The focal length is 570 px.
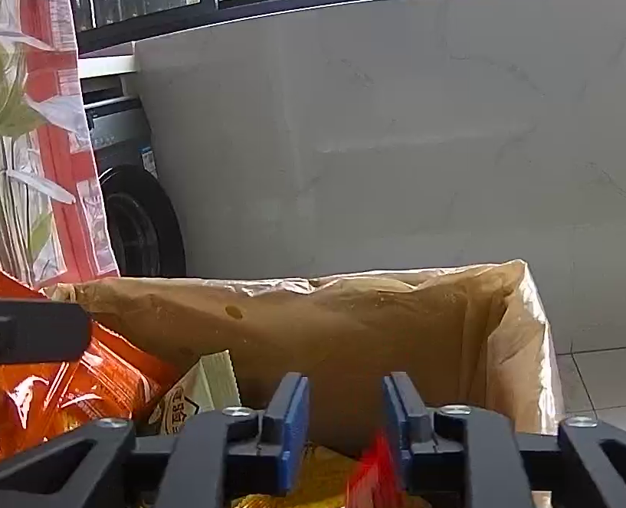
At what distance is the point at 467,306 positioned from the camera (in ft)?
0.896

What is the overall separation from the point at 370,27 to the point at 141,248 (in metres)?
0.763

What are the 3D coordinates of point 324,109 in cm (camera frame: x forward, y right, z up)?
(138.3, 2.7, 35.5)

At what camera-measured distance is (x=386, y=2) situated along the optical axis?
126.3cm

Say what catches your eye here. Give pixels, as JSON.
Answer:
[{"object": "small red packet", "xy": [371, 486]}]

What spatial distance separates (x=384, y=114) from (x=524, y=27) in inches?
15.96

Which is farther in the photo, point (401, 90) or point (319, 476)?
point (401, 90)

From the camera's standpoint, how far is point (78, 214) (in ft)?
2.568

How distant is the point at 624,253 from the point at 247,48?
1.107 m

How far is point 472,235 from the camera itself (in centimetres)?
141.3

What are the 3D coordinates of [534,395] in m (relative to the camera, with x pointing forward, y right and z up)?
(0.169, 0.070, -0.045)

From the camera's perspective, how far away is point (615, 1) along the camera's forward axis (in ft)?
3.738

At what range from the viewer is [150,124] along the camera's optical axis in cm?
147.5

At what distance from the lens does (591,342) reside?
1.444m

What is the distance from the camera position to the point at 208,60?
140.2 centimetres

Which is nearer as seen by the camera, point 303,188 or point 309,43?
point 309,43

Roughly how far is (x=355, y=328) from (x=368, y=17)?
1167mm

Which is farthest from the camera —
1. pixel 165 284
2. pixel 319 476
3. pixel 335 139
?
pixel 335 139
